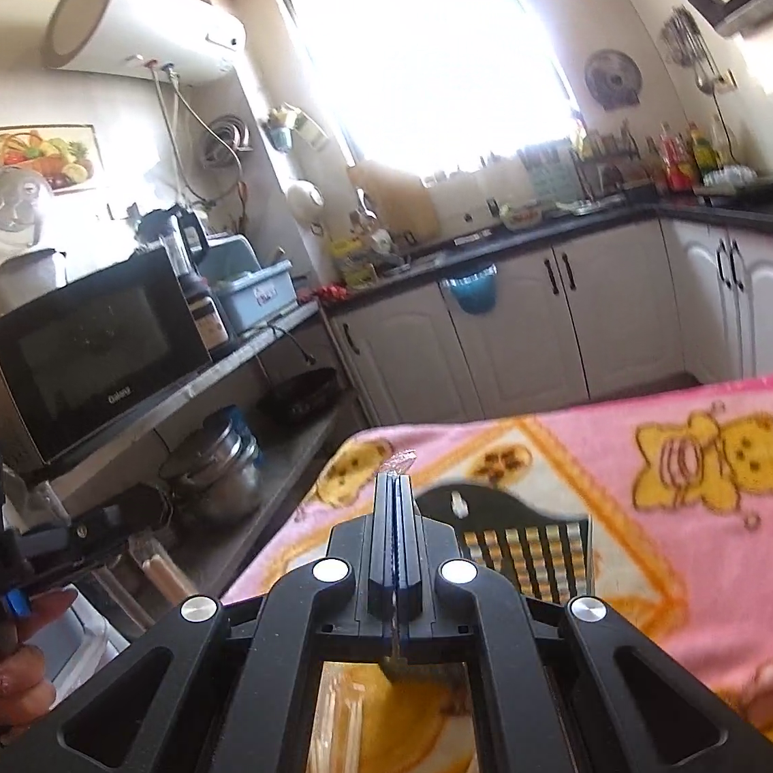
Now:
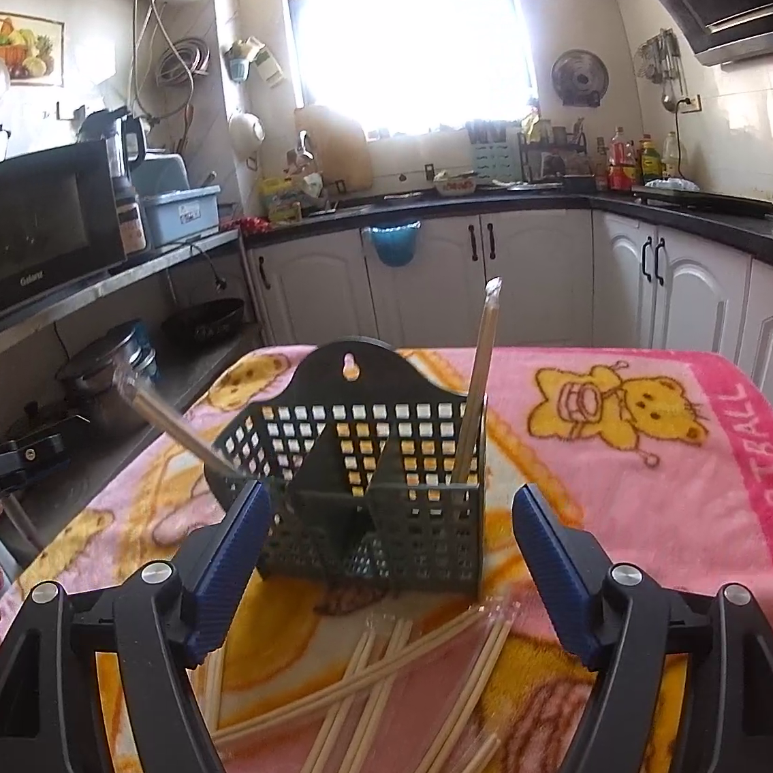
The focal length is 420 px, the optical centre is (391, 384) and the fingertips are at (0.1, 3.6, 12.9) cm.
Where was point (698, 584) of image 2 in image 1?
out of view
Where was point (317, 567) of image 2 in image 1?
[440, 673]
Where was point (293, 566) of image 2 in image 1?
[418, 672]
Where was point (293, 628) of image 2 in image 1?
[421, 728]
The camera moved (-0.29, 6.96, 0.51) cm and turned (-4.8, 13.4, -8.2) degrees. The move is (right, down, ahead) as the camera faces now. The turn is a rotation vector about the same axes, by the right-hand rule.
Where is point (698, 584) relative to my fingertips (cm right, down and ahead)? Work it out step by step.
Match in image 1: out of view, so can't triangulate
Depth by eye ≈ 20.8 cm
Right of the camera ≈ 21.4 cm
Down from the camera ≈ 13.9 cm
Offset = (right, down, depth) - fingertips = (21.4, 13.9, 20.8) - (0.1, 3.6, 12.9) = (21.3, 10.3, 7.9) cm
Would closing now pinch that exact spot? no
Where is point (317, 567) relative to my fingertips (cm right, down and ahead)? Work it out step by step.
Match in image 1: (440, 673)
Lens distortion: too large to triangulate
Depth by eye ≈ 27.9 cm
Right of the camera ≈ -5.3 cm
Down from the camera ≈ 13.2 cm
Offset = (right, down, depth) - fingertips = (-5.3, 13.2, 27.9) - (0.1, 3.6, 12.9) = (-5.4, 9.6, 15.0) cm
Would closing now pinch that exact spot? no
